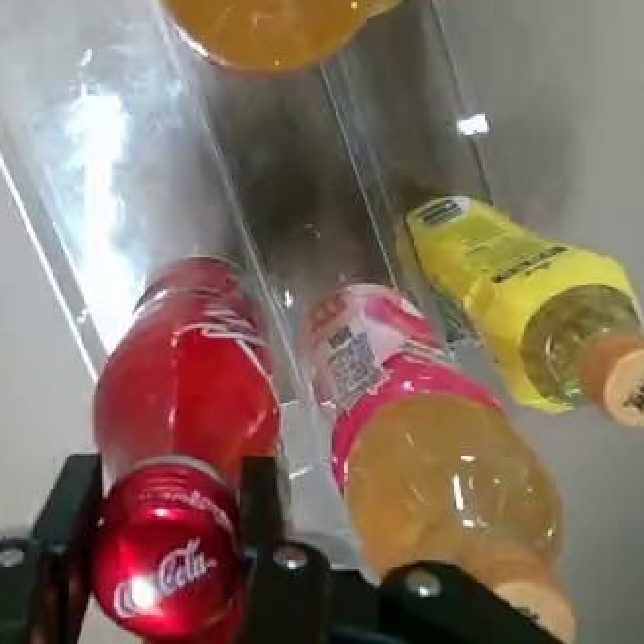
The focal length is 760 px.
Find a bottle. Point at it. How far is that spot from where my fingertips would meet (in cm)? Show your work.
Where the fingertips would meet: at (173, 495), depth ≈ 15.6 cm
Bottle: at (552, 307), depth ≈ 29.5 cm
Ahead = object depth - fingertip depth = 29.5 - 15.6 = 13.9 cm
Right of the fingertips ≈ 14.0 cm
Down from the fingertips ≈ -2.8 cm
Total distance = √(ahead² + right² + down²) = √(13.9² + 14.0² + (-2.8)²) = 19.9 cm
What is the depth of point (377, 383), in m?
0.28
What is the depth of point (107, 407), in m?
0.19
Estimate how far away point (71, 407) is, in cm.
49.5
